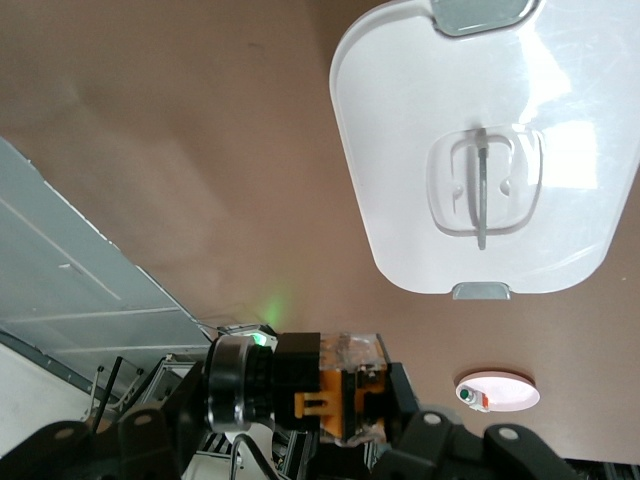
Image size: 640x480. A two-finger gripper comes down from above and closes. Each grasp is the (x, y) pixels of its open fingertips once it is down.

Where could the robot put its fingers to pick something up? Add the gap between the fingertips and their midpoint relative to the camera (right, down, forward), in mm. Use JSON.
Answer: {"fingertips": [[466, 197], [498, 195]], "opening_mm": 28, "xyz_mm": [147, -44, 358]}

